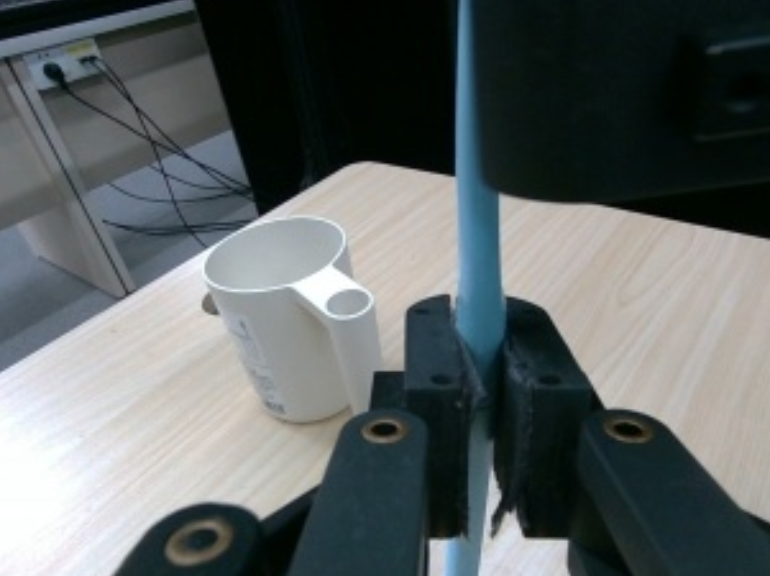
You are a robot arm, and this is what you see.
Q: So how long's the white cup? Round it.
A: 5 in
